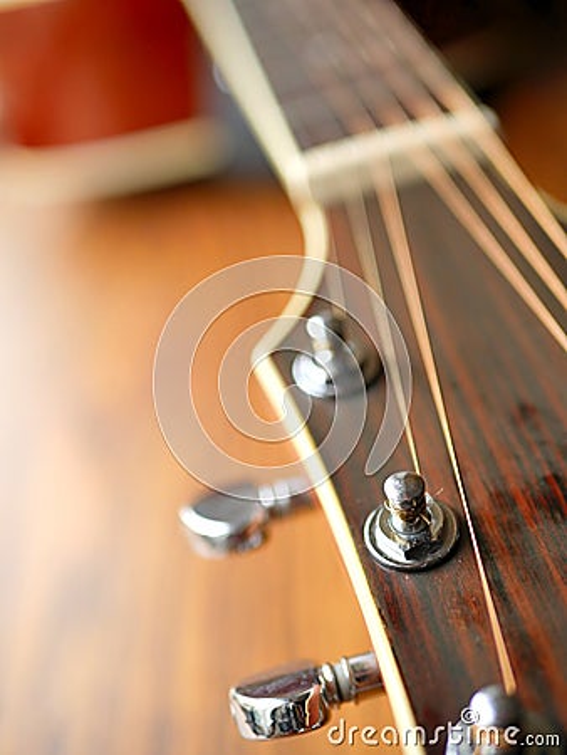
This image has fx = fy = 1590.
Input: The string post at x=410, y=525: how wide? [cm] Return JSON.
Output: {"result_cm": 1.8}
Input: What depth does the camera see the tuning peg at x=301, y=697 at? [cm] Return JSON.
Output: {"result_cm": 30.0}
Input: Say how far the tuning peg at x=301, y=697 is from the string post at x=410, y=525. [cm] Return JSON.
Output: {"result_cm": 3.8}
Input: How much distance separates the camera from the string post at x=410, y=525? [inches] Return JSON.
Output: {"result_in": 12.0}
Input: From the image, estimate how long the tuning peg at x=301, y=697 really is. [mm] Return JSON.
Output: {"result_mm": 29}
